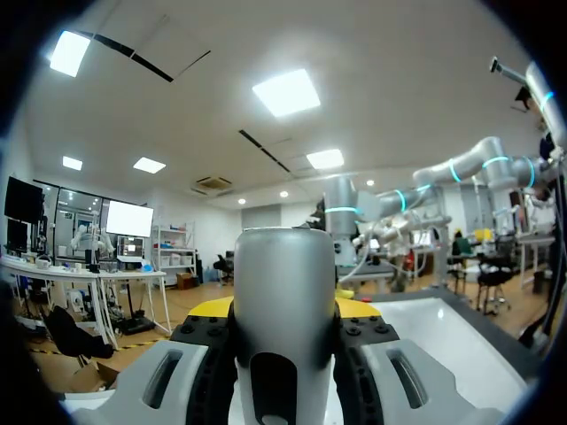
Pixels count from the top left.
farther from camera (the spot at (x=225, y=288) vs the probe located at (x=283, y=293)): The spot at (x=225, y=288).
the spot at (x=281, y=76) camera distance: 1.43m.
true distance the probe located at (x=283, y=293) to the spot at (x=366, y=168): 4.21m.
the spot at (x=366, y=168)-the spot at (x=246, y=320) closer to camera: The spot at (x=246, y=320).
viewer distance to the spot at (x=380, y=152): 3.07m.
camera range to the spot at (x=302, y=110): 2.09m.
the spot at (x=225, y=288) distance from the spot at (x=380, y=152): 4.64m.
